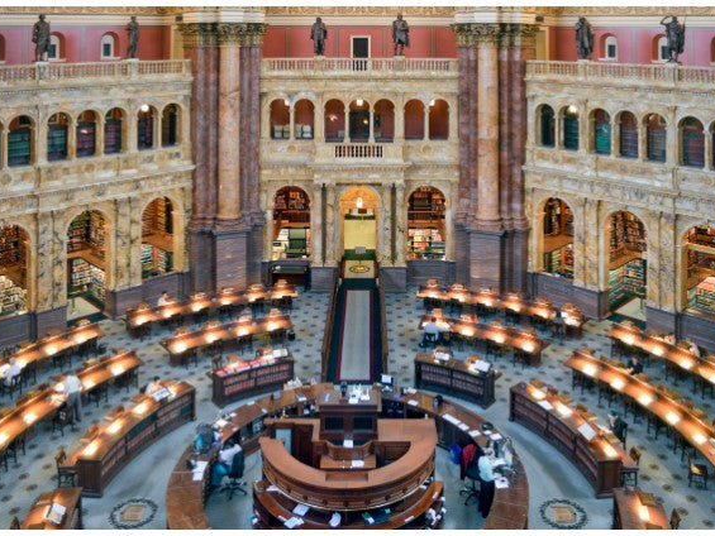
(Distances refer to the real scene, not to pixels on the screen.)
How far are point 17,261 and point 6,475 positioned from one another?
1379 cm

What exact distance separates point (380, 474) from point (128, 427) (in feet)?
23.4

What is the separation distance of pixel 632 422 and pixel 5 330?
20.0 metres

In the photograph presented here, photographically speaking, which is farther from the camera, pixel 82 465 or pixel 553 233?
pixel 553 233

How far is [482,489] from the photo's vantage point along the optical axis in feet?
65.5

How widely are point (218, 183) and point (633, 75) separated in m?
15.8

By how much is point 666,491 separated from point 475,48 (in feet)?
64.1

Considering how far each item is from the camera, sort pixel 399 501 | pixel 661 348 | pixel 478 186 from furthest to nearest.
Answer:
pixel 478 186, pixel 661 348, pixel 399 501

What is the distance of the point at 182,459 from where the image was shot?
66.5 feet

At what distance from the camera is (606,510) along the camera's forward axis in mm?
20274

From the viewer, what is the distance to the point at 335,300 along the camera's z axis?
3550cm

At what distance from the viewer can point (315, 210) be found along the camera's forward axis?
37.3 metres

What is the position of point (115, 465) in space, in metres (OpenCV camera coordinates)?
(-5.71, 4.68, 21.79)

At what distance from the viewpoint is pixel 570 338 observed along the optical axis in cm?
3158

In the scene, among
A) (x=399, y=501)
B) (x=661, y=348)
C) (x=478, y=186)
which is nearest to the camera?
(x=399, y=501)

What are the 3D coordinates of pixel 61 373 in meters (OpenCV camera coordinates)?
(-9.12, 3.26, 28.41)

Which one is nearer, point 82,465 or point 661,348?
point 82,465

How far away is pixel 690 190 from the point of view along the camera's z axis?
29971 millimetres

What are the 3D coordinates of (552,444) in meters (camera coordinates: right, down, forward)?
(4.95, 4.48, 23.35)

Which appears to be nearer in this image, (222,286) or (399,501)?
(399,501)

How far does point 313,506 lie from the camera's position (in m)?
18.0

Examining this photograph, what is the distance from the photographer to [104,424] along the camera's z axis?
22.4 metres

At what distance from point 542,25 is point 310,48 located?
30.9ft
